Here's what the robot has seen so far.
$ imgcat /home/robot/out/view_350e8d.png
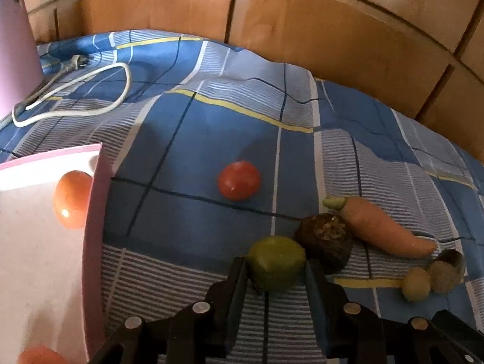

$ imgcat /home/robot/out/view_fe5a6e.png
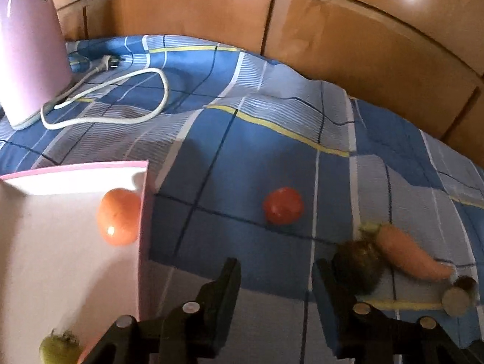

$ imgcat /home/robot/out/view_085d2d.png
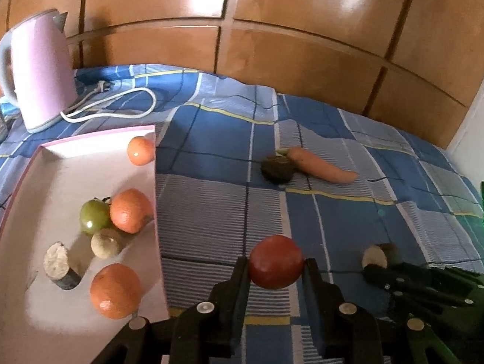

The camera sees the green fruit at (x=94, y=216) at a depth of 14.7 cm.
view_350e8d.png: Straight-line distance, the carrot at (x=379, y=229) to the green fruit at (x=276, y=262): 9.0 cm.
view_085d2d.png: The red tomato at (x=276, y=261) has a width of 2.9 cm.
